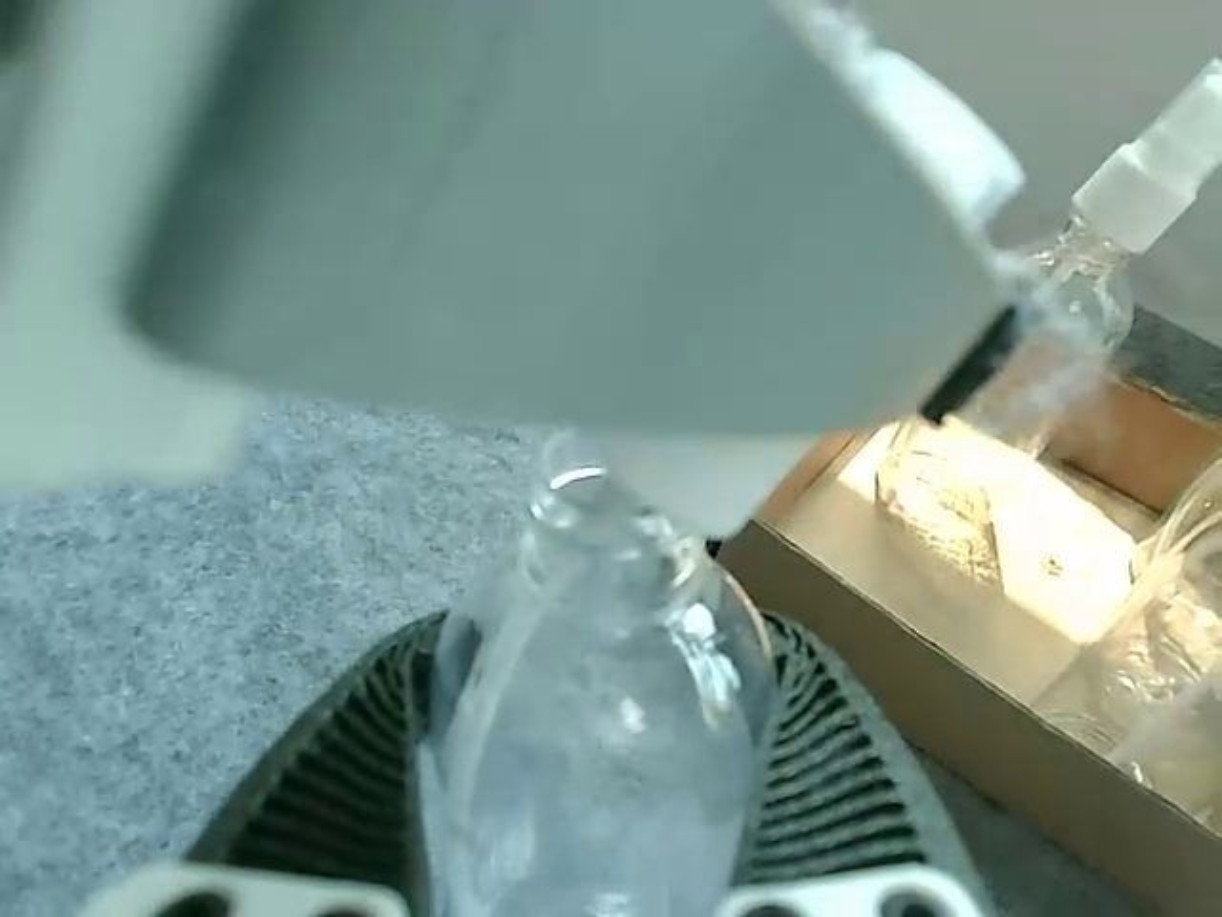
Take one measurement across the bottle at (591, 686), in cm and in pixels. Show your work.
Actual span ~ 4.0 cm
Edges: (433, 666), (770, 710)
Span in pixels = sqrt((770 - 433)**2 + (710 - 666)**2) = 340 px
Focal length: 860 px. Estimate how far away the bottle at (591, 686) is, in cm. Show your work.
Depth = focal length * actual span / span in pixels = 860 * 4.0 / 340 = 10.1 cm
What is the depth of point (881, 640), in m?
0.215
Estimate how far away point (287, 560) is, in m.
0.239
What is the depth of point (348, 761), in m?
0.087
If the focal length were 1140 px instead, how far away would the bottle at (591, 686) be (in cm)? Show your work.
Depth = focal length * actual span / span in pixels = 1140 * 4.0 / 340 = 13.4 cm
